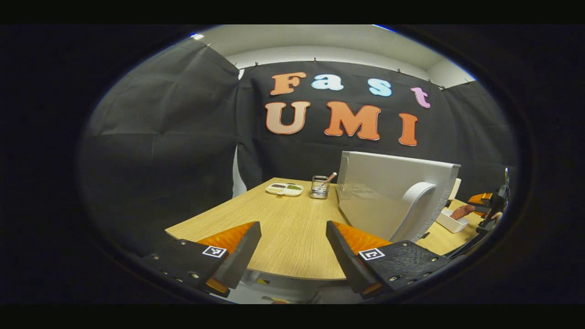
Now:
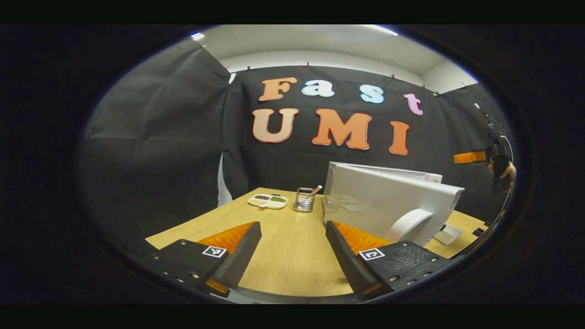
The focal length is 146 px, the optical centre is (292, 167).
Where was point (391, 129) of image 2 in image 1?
[400, 121]
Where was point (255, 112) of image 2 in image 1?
[267, 106]
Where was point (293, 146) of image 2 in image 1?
[306, 137]
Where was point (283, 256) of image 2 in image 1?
[304, 237]
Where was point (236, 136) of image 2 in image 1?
[250, 129]
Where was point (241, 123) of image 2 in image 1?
[253, 116]
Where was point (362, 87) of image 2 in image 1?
[370, 81]
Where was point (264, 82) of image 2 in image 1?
[274, 77]
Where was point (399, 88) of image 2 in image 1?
[406, 82]
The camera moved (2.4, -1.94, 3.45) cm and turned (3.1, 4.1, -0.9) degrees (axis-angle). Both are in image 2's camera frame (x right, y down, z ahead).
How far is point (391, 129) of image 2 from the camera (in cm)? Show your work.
In image 1: (400, 121)
Lens distortion: too large to triangulate
Depth ≈ 84.7 cm
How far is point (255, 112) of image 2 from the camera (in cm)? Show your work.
In image 1: (267, 106)
Lens distortion: too large to triangulate
Depth ≈ 101.3 cm
